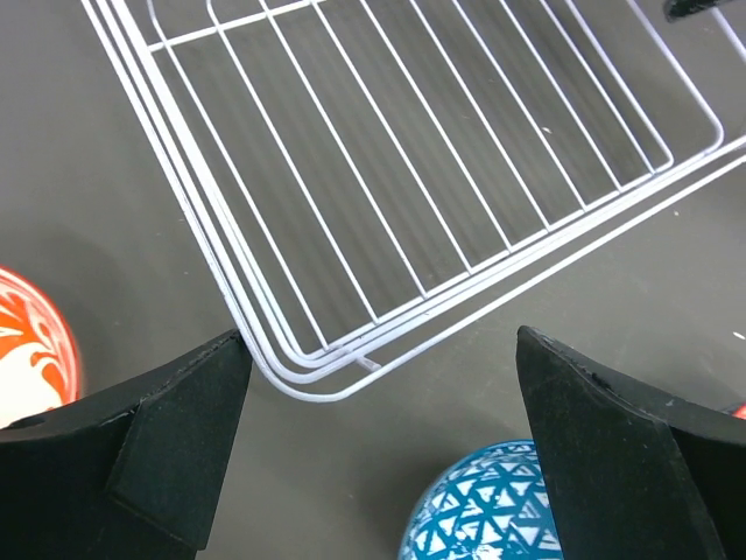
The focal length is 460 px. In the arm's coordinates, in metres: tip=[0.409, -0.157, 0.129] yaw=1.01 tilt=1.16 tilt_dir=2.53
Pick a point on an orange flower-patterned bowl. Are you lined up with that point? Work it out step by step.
Orange flower-patterned bowl: pixel (40, 364)
Spot straight below the gripper: (358, 370)
Offset right in the image ≈ -0.152 m
Offset up in the image ≈ -0.002 m
Image right, in the arm's axes = (cos(yaw), sin(yaw)) = (cos(1.01), sin(1.01)) = (0.532, 0.847)
Image up, in the arm's axes = (-sin(yaw), cos(yaw)) = (-0.847, 0.532)
Move = offset right * image right + offset up * image up = -0.152 * (0.532, 0.847) + (-0.002) * (-0.847, 0.532) = (-0.079, -0.130) m
Goal = tip + move = (0.409, -0.157) + (-0.079, -0.130) = (0.330, -0.287) m
Distance to move = sqrt((-0.079)^2 + (-0.130)^2) = 0.152 m
Lined up (within 0.02 m)? 0.152 >= 0.02, so no
